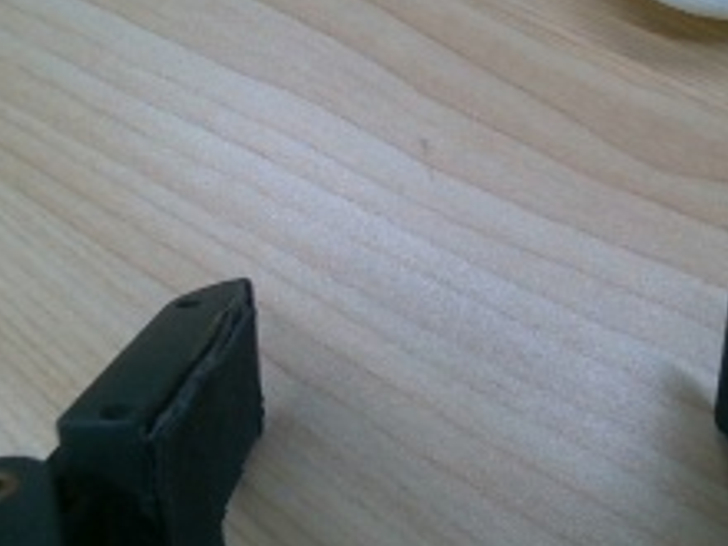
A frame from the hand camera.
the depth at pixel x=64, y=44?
That's 6.1 inches.
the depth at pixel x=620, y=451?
That's 4.0 inches.
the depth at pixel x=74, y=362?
That's 4.6 inches.
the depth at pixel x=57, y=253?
That's 5.0 inches.
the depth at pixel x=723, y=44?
That's 5.5 inches.
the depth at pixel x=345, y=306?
That's 4.6 inches.
